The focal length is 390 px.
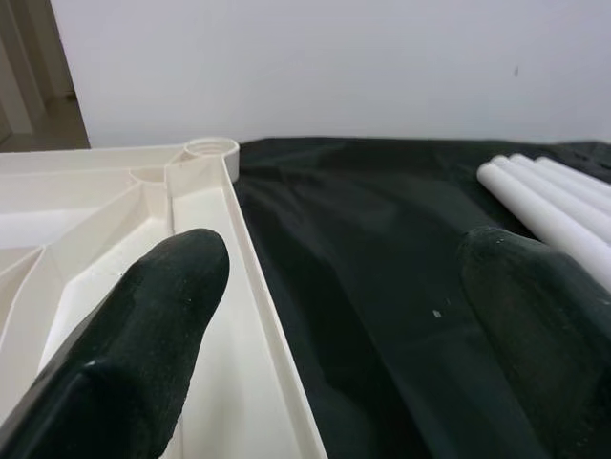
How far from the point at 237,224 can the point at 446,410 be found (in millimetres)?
199

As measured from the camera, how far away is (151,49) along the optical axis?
418 millimetres

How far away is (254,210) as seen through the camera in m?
0.351

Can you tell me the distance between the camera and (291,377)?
0.175m

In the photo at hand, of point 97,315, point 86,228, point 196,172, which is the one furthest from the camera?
point 196,172

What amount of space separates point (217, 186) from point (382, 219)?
0.165 meters

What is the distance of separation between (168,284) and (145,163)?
34.4 cm

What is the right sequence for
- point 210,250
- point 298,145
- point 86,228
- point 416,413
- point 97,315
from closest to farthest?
point 97,315
point 210,250
point 416,413
point 86,228
point 298,145

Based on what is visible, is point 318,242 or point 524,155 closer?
point 318,242

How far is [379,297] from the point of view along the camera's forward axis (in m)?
0.250

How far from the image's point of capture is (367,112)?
516 millimetres

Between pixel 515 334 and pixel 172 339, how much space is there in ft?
0.211

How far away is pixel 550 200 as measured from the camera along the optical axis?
1.206ft

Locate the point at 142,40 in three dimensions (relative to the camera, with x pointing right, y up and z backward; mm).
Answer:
(-180, 201, -412)

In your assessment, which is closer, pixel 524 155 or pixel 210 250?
pixel 210 250

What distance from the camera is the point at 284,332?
0.218 meters

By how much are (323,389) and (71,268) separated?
0.605 ft

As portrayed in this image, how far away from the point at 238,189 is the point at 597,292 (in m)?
0.354

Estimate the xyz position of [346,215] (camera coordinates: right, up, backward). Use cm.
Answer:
(3.2, 1.1, -34.8)

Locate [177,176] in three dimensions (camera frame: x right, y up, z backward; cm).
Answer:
(-12.9, 5.0, -37.2)

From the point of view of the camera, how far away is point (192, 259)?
8.3 centimetres

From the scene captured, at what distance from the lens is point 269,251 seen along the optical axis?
29.4 centimetres

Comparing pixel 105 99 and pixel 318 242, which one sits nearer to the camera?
pixel 318 242
